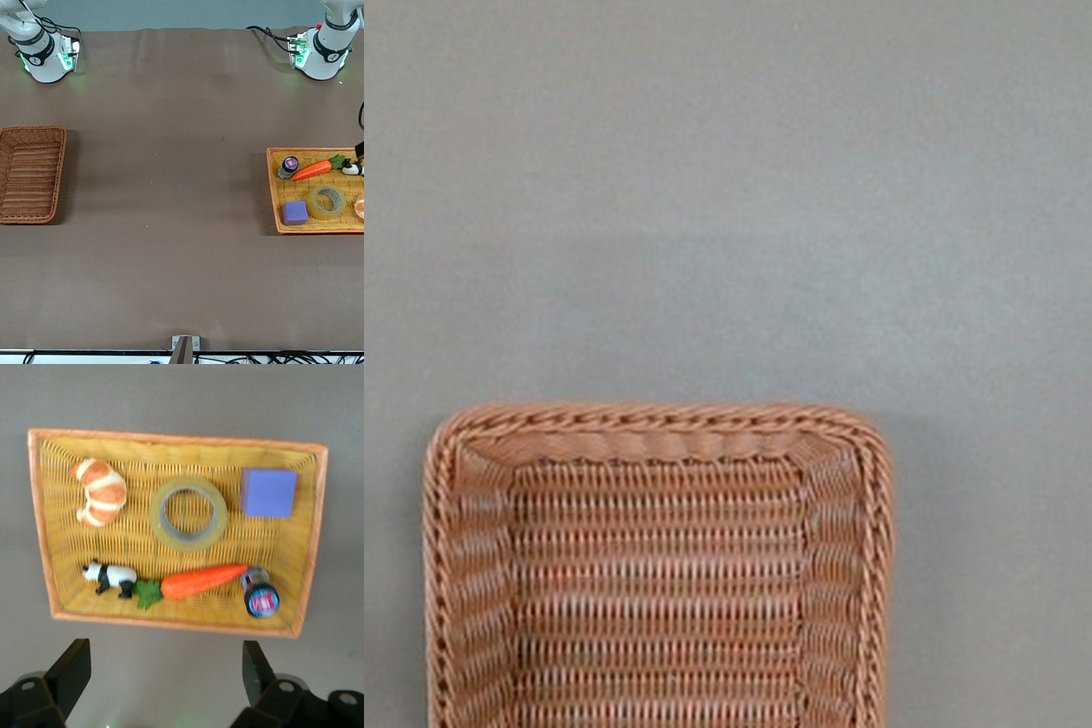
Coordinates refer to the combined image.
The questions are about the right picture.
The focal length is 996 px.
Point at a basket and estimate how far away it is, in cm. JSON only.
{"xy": [655, 706], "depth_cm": 58.6}
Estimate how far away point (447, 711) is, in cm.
52.9
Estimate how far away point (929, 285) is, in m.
0.568
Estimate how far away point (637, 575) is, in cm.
57.7
